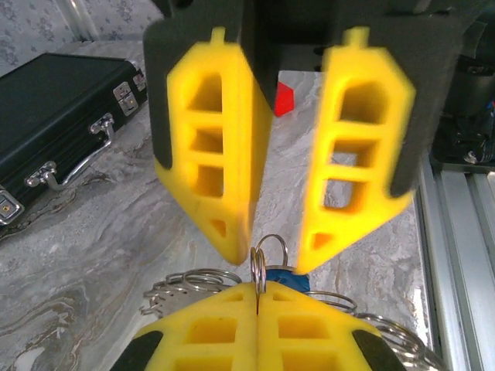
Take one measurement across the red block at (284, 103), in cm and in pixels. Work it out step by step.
Real size ≈ 3.5 cm
Edge pixels: (283, 114), (286, 86)
Size in the image = sqrt((286 - 283)^2 + (114 - 86)^2) = 28 px
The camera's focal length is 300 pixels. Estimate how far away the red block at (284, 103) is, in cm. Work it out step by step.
Depth = focal length * real size / size in the image = 300 * 3.5 / 28 = 37.5 cm
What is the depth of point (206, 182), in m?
0.091
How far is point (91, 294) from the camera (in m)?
0.264
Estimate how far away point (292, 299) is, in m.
0.078
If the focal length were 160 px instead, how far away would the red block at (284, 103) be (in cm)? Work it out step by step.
Depth = focal length * real size / size in the image = 160 * 3.5 / 28 = 20.0 cm
